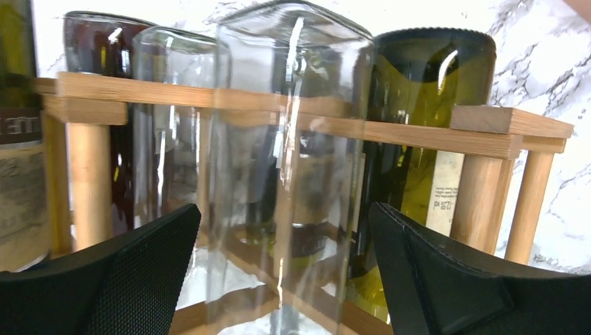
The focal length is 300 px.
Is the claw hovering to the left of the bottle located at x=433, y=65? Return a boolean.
true
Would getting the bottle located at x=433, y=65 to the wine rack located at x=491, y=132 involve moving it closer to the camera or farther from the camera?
closer
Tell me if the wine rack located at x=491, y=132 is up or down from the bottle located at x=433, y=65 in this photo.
down
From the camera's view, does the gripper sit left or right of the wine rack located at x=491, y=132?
left
